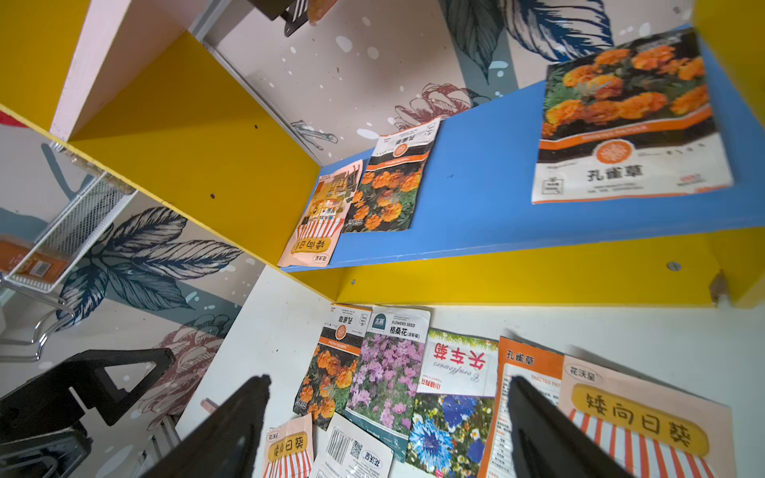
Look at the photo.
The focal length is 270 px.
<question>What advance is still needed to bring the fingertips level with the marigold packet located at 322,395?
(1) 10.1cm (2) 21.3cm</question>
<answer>(2) 21.3cm</answer>
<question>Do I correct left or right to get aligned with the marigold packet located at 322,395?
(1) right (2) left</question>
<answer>(2) left</answer>
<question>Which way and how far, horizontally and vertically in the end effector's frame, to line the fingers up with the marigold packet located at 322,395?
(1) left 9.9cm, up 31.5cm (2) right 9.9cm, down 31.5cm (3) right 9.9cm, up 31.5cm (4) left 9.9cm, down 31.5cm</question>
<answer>(4) left 9.9cm, down 31.5cm</answer>
